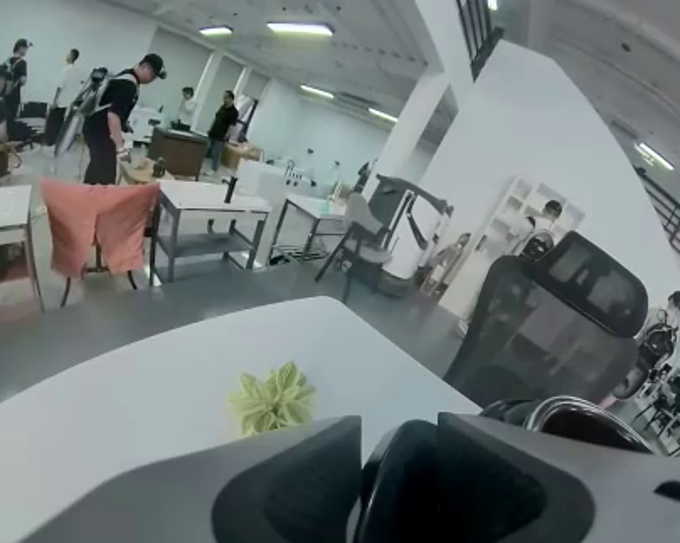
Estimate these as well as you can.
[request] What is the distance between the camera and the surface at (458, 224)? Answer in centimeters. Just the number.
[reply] 316.6
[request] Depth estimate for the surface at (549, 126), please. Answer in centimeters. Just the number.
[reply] 237.1
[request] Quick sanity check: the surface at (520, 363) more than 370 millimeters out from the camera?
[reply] yes
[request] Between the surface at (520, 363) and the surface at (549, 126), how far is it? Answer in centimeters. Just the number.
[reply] 357.4
